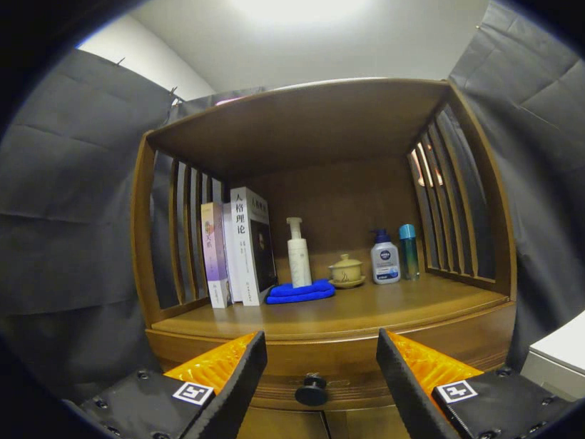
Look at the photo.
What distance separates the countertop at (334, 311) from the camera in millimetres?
323
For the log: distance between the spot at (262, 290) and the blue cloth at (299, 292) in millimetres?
79
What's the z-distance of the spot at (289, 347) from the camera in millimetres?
227
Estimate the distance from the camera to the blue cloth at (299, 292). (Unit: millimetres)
423
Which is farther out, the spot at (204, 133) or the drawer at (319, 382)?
spot at (204, 133)
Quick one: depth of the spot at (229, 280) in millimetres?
455
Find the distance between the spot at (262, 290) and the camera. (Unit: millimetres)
446
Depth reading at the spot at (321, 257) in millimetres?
590
